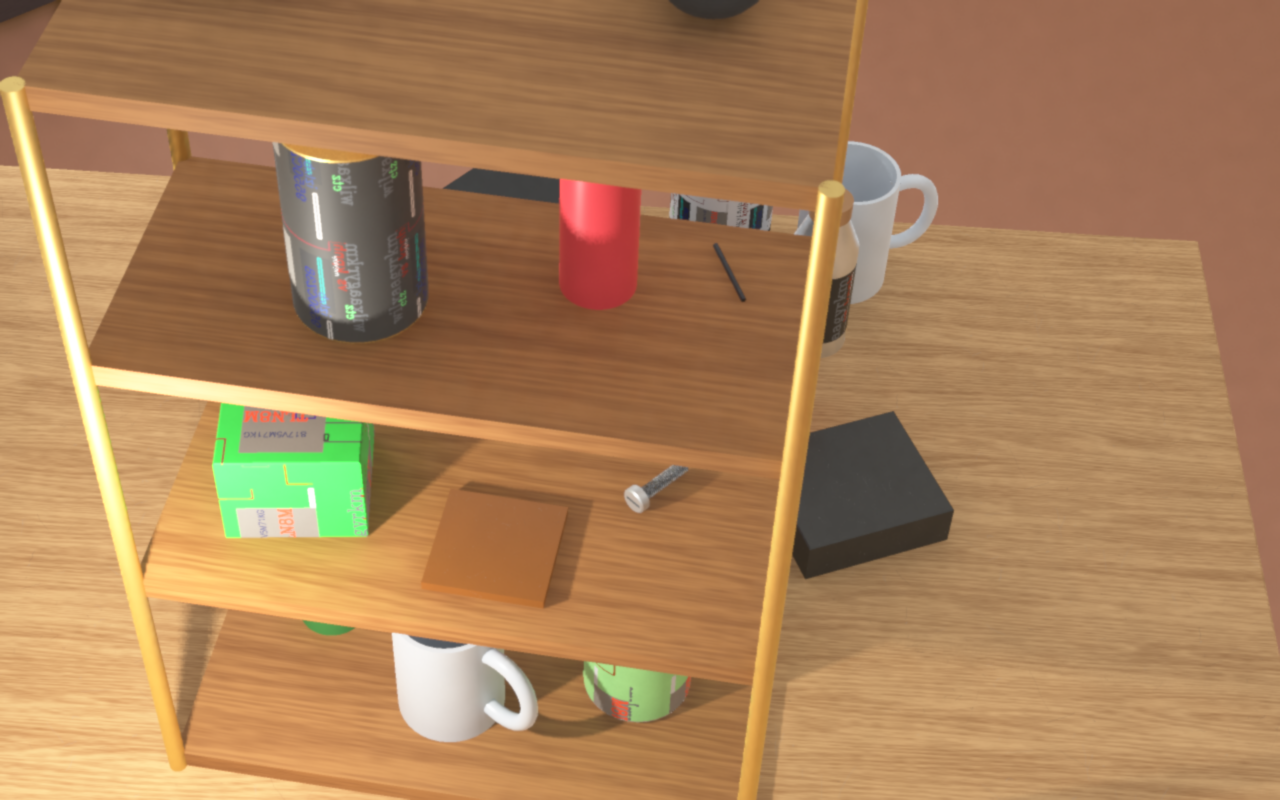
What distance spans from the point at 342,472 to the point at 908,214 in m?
1.584

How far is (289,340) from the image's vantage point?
964mm

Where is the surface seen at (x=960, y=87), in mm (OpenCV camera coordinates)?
(434, -423, 2715)

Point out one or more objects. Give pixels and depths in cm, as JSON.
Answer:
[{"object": "box", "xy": [292, 473], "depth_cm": 105.5}, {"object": "bolt", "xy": [644, 493], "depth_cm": 110.6}]

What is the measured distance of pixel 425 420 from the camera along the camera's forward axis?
0.940 metres

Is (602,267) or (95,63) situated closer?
(95,63)

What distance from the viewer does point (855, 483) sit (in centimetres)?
133.0

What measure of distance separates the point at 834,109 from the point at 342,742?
0.556 metres

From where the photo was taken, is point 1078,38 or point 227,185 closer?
point 227,185

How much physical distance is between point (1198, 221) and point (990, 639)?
1.402 metres

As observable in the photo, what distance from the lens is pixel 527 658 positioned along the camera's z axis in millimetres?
1249

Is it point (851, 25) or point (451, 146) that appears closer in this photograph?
point (451, 146)

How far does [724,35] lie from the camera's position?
2.842 ft

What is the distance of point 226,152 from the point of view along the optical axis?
2571 mm

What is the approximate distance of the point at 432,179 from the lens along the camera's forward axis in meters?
2.549

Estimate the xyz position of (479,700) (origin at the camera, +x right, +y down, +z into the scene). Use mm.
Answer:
(-95, 177, 1184)

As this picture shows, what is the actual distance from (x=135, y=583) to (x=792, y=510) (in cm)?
36.5

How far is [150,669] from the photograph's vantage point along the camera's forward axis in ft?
3.682
